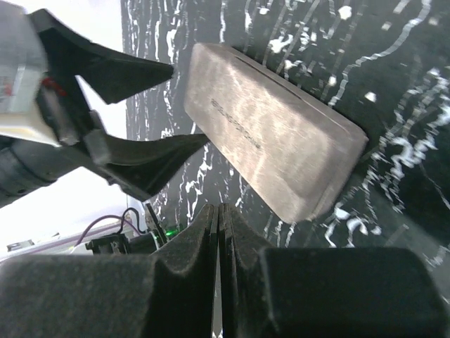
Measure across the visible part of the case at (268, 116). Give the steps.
Physical size ≈ 7.1 cm
Opposite edges: (236, 169), (289, 83)
Size in pixels = √((289 − 236)² + (169 − 83)²) = 101 px
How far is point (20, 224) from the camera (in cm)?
76.1
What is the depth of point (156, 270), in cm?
4.0
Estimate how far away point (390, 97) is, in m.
0.138
